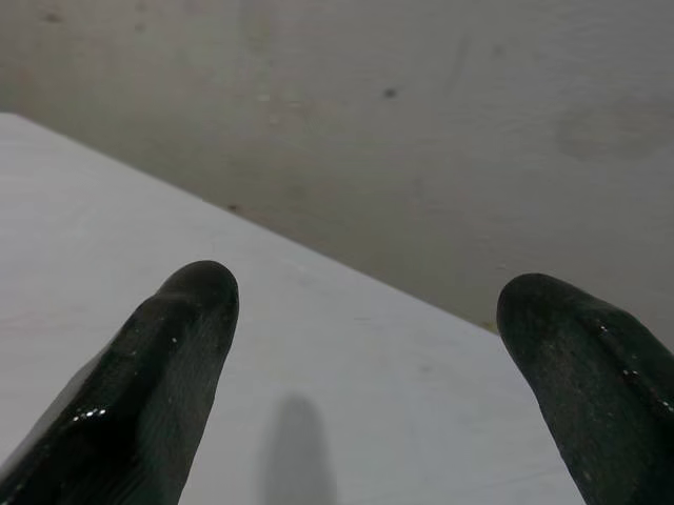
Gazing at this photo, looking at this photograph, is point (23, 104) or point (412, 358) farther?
point (23, 104)

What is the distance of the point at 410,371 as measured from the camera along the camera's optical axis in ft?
0.74

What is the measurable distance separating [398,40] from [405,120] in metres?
0.07

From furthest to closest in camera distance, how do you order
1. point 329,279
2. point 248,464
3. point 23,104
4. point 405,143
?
1. point 23,104
2. point 405,143
3. point 329,279
4. point 248,464

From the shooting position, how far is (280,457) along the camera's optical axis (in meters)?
0.17

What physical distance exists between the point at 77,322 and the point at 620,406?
0.758ft

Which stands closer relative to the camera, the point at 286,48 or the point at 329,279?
the point at 329,279

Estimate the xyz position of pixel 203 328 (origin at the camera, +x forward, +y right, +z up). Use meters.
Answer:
(0.077, -0.025, -0.014)

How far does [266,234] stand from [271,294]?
0.269ft

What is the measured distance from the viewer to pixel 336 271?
0.30 meters

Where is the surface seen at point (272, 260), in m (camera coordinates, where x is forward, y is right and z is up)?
(0.302, -0.050, -0.005)

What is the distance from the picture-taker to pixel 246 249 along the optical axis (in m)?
0.31

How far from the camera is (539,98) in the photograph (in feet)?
1.08

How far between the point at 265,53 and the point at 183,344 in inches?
18.54

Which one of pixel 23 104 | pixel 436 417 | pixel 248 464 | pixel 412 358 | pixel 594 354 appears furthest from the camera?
pixel 23 104

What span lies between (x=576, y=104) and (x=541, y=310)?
0.963 ft

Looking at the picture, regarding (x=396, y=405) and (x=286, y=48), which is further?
(x=286, y=48)

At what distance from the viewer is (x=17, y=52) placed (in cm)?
89.2

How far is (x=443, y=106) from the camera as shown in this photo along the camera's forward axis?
0.37 meters

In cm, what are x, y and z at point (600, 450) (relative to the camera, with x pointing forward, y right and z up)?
(6.9, 4.2, -3.2)

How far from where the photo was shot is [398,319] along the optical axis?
0.26 m

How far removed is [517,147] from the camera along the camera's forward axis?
34.8cm

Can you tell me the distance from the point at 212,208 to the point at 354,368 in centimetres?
20.8
